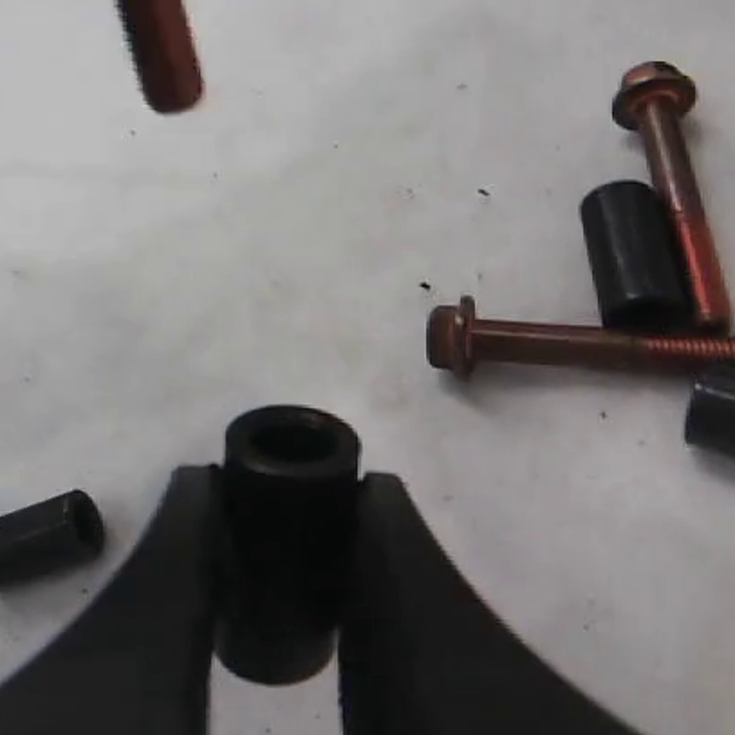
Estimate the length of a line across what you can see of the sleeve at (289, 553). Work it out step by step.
Physical size ≈ 3.6 cm
Opposite edges: (287, 683), (292, 405)
Apparent size = √((292 - 287)² + (683 - 405)²) = 278 px
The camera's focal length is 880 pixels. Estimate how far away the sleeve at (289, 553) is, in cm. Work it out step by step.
Distance from the camera = focal length × physical size / apparent size = 880 × 3.6 / 278 = 11.4 cm
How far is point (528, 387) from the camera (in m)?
0.214
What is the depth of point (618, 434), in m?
0.201
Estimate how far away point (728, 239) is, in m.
0.215
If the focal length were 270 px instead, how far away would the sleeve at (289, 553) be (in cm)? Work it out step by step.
Distance from the camera = focal length × physical size / apparent size = 270 × 3.6 / 278 = 3.5 cm
